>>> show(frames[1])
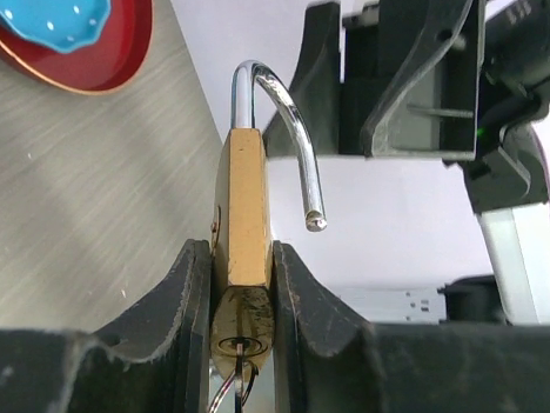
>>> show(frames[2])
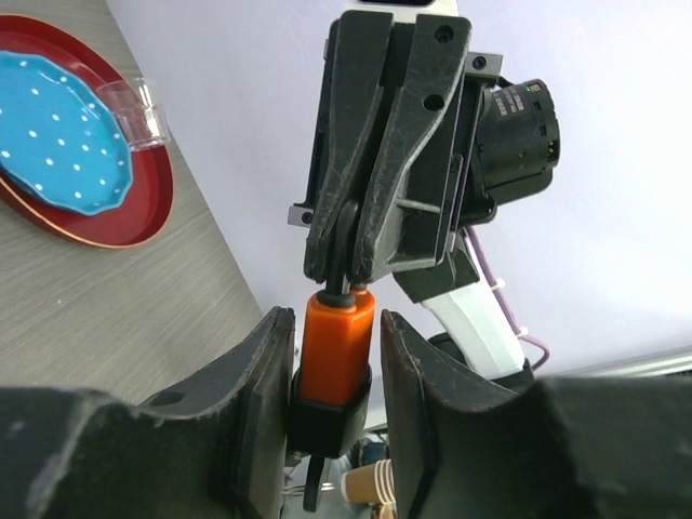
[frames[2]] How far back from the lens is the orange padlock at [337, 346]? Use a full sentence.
The camera sees the orange padlock at [337, 346] at a depth of 0.119 m.

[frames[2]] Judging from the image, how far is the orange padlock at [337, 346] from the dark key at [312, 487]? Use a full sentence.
distance from the orange padlock at [337, 346] to the dark key at [312, 487] is roughly 0.052 m

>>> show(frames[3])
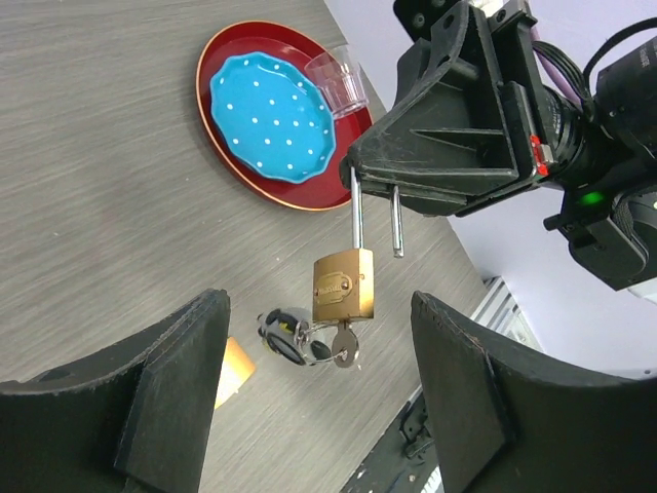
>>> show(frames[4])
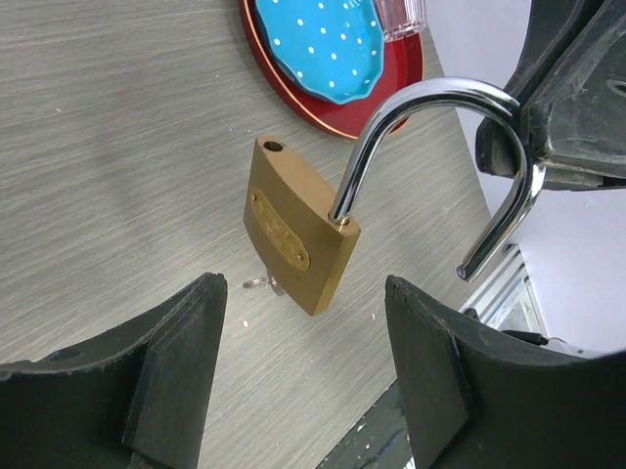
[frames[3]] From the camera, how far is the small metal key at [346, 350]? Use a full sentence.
The small metal key at [346, 350] lies at roughly 0.154 m from the camera.

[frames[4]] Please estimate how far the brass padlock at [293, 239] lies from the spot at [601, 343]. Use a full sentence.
The distance of the brass padlock at [293, 239] from the spot at [601, 343] is about 0.819 m.

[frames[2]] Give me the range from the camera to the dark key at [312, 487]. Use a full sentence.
The dark key at [312, 487] has a depth from the camera of 0.135 m.

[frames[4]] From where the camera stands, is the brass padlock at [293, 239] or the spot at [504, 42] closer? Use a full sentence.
Checking the brass padlock at [293, 239] against the spot at [504, 42], the one with less depth is the brass padlock at [293, 239].

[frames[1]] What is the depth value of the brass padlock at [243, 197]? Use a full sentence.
From the lens, the brass padlock at [243, 197] is about 0.126 m away.

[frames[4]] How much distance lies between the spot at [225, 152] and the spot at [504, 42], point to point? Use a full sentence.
The distance of the spot at [225, 152] from the spot at [504, 42] is about 0.504 m.

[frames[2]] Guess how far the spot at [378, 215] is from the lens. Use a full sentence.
The depth of the spot at [378, 215] is 0.127 m.

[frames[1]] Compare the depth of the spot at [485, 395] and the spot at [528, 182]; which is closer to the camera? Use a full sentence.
Measured from the camera, the closer of the spot at [485, 395] and the spot at [528, 182] is the spot at [485, 395].

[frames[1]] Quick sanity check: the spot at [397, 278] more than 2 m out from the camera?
No.

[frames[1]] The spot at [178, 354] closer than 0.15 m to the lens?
Yes.

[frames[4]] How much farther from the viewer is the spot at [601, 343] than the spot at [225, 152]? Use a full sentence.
From the viewpoint, the spot at [601, 343] is farther than the spot at [225, 152] by approximately 0.327 m.

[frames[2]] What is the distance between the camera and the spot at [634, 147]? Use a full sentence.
The camera sees the spot at [634, 147] at a depth of 0.690 m.

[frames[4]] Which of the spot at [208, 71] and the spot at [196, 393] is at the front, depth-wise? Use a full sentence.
Of the two, the spot at [208, 71] and the spot at [196, 393], the one nearest the camera is the spot at [196, 393].

